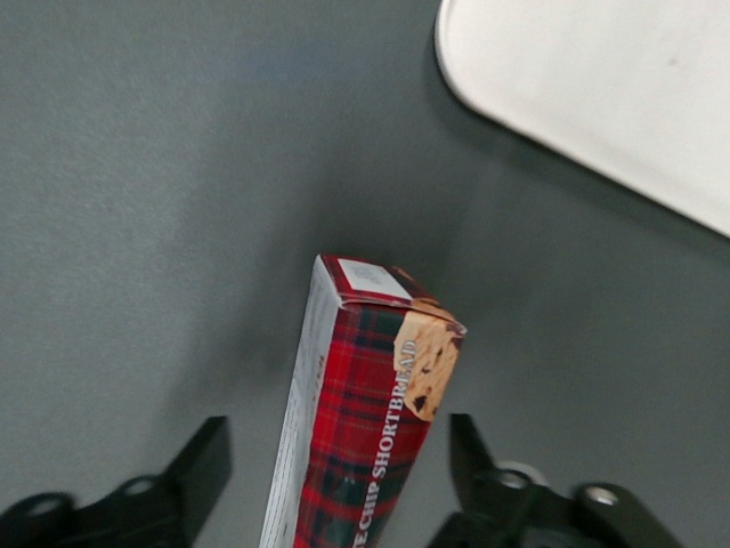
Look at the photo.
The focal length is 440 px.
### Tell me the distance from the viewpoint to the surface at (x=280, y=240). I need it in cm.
20.2

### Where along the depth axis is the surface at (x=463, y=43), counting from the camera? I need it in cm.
20.2

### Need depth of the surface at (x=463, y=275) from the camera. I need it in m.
0.228

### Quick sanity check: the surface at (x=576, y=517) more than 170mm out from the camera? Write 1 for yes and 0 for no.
0

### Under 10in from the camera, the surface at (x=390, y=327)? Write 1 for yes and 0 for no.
1

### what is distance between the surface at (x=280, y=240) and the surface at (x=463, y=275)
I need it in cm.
9.4

